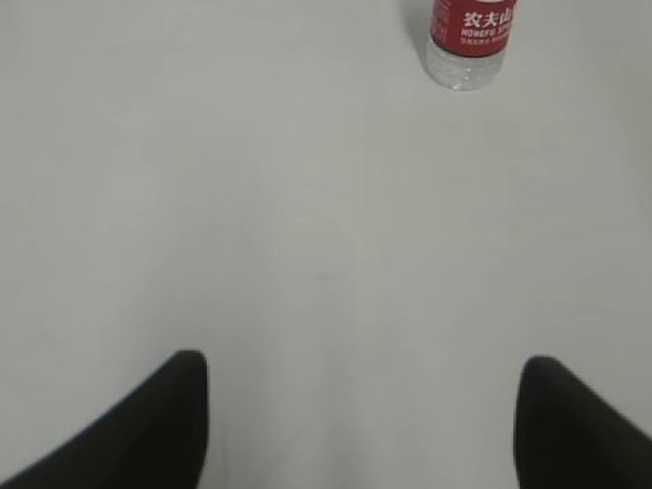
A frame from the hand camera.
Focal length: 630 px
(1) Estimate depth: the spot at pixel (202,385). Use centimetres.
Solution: 11.0
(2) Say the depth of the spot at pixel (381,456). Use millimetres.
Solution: 331
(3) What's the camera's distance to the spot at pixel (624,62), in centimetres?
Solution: 52.2
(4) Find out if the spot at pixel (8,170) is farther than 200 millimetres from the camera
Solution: Yes.
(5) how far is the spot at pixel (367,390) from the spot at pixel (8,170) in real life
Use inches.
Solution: 11.9
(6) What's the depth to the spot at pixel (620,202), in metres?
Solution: 0.429
